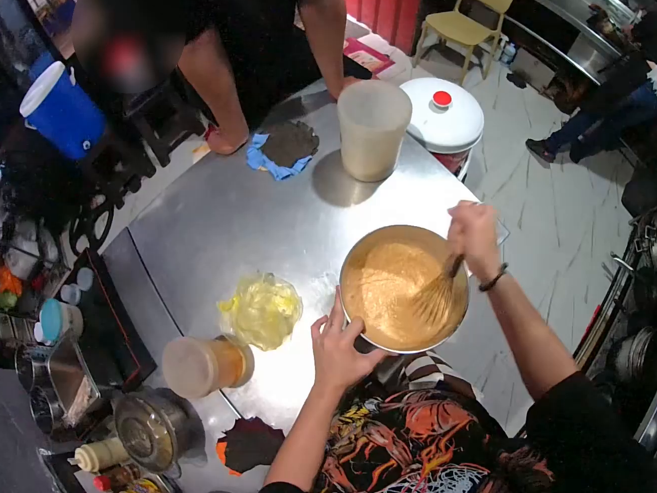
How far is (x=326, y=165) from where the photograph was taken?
26.77 inches

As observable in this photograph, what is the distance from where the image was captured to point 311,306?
60.0 cm

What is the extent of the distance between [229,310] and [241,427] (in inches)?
9.47

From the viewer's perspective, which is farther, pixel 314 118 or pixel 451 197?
pixel 314 118

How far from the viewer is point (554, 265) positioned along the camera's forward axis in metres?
1.34

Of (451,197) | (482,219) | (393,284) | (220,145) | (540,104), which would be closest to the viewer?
(482,219)

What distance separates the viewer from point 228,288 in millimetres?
630

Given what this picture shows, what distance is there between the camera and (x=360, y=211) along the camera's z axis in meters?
0.65

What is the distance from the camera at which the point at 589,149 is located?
1425 mm

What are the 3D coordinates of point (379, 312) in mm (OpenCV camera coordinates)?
(95, 125, 567)

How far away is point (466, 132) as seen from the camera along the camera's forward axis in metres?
0.75

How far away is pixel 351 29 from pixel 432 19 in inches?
28.31

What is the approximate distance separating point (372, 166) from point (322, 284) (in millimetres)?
259

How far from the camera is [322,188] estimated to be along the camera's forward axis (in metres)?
0.67

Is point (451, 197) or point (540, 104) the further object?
point (540, 104)

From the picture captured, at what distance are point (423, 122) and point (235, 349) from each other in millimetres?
697

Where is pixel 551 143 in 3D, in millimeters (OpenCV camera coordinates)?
(1395, -675, 1501)

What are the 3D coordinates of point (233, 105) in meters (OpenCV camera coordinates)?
(-0.222, -0.314, 0.621)

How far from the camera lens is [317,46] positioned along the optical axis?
57.7 centimetres

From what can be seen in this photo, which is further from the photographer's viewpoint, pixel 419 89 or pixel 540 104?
pixel 540 104

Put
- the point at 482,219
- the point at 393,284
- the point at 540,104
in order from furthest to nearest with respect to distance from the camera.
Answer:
the point at 540,104, the point at 393,284, the point at 482,219

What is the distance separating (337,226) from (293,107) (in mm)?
355

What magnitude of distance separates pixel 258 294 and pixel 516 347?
1.434 ft
